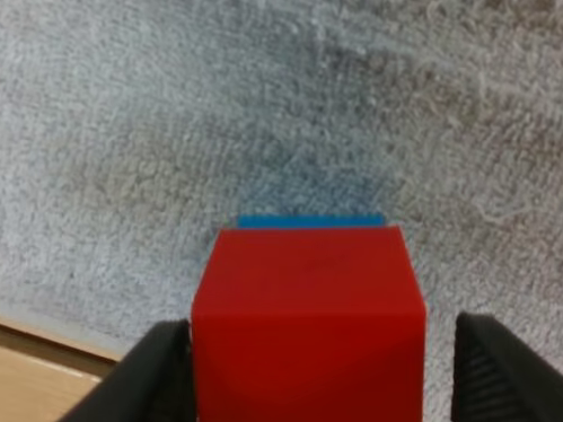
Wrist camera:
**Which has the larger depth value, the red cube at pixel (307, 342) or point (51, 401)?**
Point (51, 401) is farther.

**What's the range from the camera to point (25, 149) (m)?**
0.187 metres, roughly.

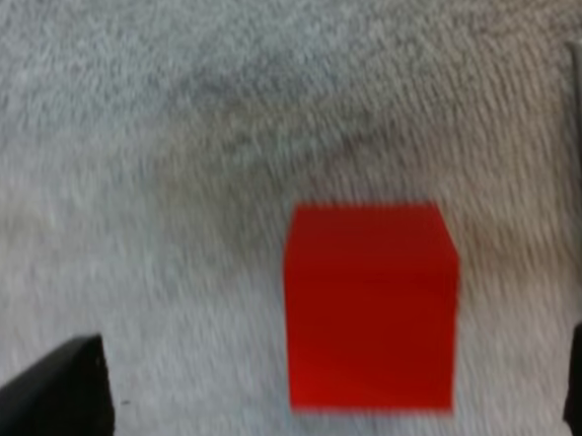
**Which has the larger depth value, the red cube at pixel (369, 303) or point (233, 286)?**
Point (233, 286) is farther.

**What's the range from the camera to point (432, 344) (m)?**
0.130 metres, roughly.

